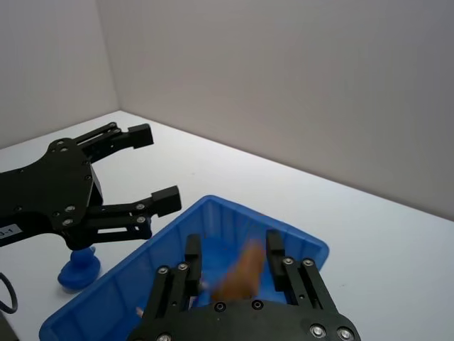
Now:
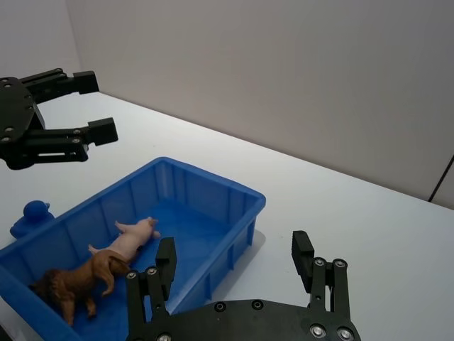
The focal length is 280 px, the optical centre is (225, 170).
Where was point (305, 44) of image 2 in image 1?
[358, 66]
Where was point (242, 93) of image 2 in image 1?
[284, 117]
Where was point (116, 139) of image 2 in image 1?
[182, 208]
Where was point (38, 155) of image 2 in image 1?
[98, 232]
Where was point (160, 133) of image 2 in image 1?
[197, 158]
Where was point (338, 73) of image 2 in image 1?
[396, 97]
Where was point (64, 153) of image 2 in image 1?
[126, 229]
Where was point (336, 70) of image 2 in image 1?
[394, 94]
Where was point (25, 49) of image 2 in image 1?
[63, 76]
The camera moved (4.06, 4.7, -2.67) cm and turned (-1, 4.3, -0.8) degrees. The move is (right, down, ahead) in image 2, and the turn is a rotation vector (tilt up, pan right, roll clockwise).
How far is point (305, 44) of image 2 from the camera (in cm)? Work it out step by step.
Match in image 1: (358, 66)
Lens distortion: small
Without the rotation = (358, 66) rotated by (1, -4.3, 0.8) degrees = (335, 66)
Disparity in x = 335 - 305 = 30 px
Pixels from centre = 335 - 225 = 110 px
Depth = (focal length · move right - pixels from centre · move ahead) / disparity = (280 · 4.06 - 110 · (-2.67)) / 30 = (1136.8 - (-293.7)) / 30 = 1430.5 / 30 = 47.7 cm
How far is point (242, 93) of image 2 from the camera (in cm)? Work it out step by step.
Match in image 1: (284, 117)
Lens distortion: small
Without the rotation = (284, 117) rotated by (1, -4.3, 0.8) degrees = (263, 113)
Disparity in x = 263 - 242 = 21 px
Pixels from centre = 263 - 225 = 38 px
Depth = (focal length · move right - pixels from centre · move ahead) / disparity = (280 · 4.06 - 38 · (-2.67)) / 21 = (1136.8 - (-101.46)) / 21 = 1238.26 / 21 = 59.0 cm
